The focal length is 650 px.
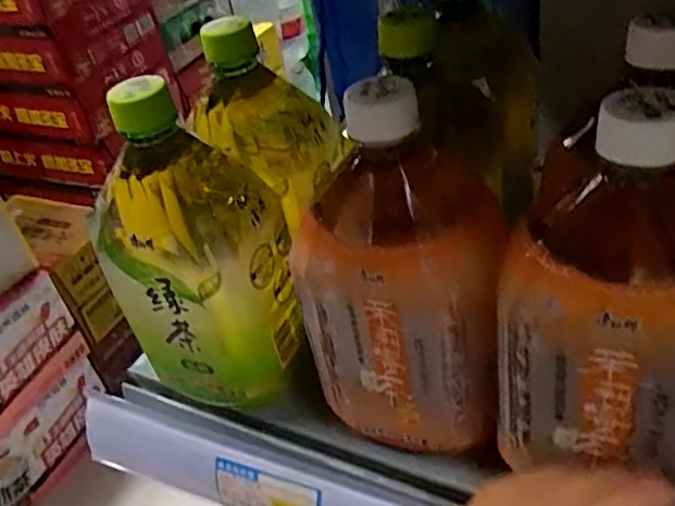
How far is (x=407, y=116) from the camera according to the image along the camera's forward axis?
0.262m

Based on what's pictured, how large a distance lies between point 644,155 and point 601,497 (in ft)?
0.451

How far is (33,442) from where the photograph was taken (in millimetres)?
1339

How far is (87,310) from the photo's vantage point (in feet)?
4.528

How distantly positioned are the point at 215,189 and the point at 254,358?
0.102 metres

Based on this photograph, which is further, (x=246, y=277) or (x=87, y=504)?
(x=87, y=504)

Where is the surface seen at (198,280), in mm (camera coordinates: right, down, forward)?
(-70, 14, 329)

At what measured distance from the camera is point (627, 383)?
0.256 m

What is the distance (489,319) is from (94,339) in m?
1.304

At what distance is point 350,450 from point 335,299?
118mm

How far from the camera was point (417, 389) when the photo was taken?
1.061 ft

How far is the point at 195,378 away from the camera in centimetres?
38.8

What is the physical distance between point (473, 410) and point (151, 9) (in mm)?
1340

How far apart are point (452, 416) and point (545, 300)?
0.334ft

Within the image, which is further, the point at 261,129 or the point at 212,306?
the point at 261,129

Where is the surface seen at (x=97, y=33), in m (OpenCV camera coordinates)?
(-0.486, -0.445, 1.317)

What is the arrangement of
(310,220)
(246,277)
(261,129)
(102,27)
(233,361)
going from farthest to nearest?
1. (102,27)
2. (261,129)
3. (233,361)
4. (246,277)
5. (310,220)

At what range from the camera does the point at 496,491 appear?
29.3 cm

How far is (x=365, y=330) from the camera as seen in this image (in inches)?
12.29

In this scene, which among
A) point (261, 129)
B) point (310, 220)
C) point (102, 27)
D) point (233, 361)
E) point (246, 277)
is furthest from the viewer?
point (102, 27)

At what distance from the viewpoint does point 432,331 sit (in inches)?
11.65

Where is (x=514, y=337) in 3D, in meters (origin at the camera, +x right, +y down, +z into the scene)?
(0.073, 0.035, 0.269)

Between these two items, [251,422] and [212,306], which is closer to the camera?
[212,306]
